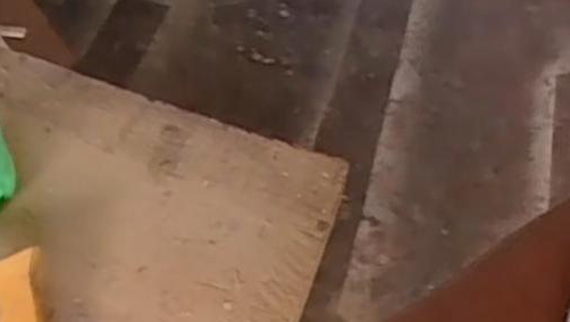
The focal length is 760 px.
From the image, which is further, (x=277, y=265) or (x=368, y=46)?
(x=368, y=46)

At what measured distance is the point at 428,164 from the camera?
5.488 feet

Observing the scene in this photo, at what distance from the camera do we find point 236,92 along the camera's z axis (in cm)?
178.0

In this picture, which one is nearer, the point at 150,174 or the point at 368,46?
the point at 150,174

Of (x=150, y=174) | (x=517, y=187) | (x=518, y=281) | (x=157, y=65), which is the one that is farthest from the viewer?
(x=157, y=65)

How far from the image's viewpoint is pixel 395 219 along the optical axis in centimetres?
158.8

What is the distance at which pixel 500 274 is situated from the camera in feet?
1.050

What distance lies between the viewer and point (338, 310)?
56.58 inches

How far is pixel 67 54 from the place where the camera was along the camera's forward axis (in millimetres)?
1895

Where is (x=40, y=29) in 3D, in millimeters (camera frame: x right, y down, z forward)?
(-605, -326, 1837)

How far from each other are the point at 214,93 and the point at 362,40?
46.3 centimetres

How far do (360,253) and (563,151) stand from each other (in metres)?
0.538

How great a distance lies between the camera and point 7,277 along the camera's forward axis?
45.8cm

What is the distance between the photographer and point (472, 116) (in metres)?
1.778

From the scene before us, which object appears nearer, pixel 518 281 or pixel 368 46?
pixel 518 281

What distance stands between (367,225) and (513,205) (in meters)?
0.307

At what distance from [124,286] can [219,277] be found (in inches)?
2.55

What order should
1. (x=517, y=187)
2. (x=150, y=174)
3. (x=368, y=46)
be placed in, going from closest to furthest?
(x=150, y=174) → (x=517, y=187) → (x=368, y=46)

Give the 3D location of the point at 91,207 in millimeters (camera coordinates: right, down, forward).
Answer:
(-141, 34, 547)

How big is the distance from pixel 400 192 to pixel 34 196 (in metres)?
1.157

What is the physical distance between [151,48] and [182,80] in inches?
6.42

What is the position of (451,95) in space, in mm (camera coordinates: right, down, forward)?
(390, -156, 1829)

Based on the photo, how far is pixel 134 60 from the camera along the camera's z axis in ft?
6.399
